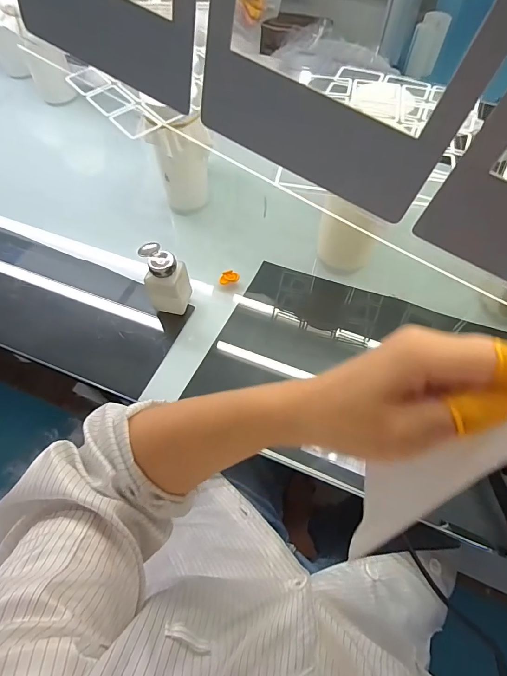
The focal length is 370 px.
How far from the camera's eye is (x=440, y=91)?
1.887 feet

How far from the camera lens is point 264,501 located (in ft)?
1.788

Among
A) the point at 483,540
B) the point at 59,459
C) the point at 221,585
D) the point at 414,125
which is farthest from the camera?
the point at 414,125

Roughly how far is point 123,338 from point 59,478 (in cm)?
33.7

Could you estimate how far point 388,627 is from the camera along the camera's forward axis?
0.418m

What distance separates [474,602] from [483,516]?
0.174 m

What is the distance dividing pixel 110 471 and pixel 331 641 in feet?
0.684

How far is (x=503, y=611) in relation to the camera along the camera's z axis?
51.3 centimetres

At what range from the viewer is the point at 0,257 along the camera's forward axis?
1643mm

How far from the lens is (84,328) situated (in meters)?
0.599

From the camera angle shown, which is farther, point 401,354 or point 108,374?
point 108,374

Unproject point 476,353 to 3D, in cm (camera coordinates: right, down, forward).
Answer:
(10.1, 0.7, 16.7)

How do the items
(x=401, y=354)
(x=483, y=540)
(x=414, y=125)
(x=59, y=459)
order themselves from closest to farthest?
1. (x=401, y=354)
2. (x=59, y=459)
3. (x=483, y=540)
4. (x=414, y=125)

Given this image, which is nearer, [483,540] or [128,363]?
[483,540]

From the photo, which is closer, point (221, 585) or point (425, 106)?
point (221, 585)

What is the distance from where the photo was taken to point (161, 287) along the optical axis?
565 millimetres

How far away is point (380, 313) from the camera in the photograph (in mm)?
888

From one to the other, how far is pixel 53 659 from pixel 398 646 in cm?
41.0

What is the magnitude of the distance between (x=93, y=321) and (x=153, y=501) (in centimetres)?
40.3

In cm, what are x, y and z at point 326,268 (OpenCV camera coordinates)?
(13.6, -13.1, 69.3)

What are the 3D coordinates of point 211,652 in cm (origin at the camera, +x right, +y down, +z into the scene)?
(-2.6, 19.7, 23.2)

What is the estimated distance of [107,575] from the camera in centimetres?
23.8

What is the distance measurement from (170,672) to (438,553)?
480mm
